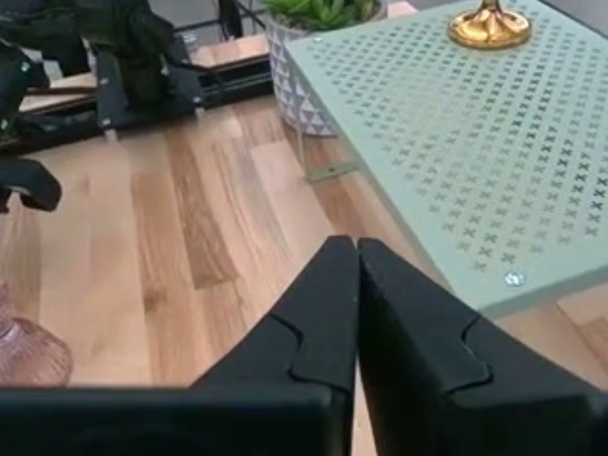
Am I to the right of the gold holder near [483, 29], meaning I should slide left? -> No.
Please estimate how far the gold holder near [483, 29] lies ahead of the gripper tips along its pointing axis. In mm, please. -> 404 millimeters.
